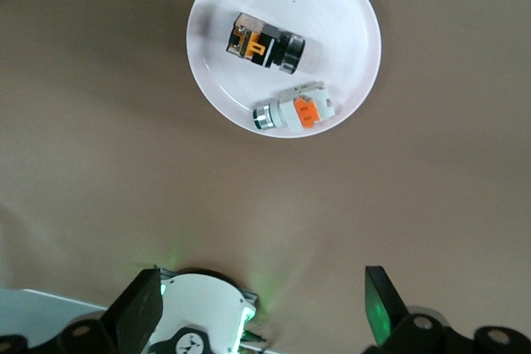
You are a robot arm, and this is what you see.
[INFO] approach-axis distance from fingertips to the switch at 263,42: 15.7 centimetres
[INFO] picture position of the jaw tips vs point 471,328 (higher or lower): higher
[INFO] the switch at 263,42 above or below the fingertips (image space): above
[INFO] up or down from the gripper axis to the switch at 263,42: up
